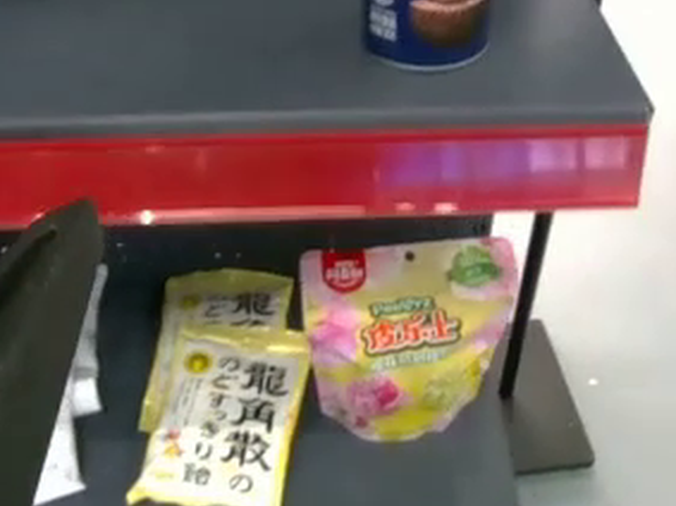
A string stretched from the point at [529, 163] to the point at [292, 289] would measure 506 mm.
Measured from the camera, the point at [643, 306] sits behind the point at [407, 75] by 1149 mm.
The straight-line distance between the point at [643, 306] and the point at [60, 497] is 1209 mm.
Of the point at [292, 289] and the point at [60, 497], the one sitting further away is the point at [292, 289].
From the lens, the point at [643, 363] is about 1444 mm away.
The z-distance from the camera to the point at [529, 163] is 368 mm.
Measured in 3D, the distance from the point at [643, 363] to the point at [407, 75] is 1221 mm.
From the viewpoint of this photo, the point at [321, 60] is 396 mm away.
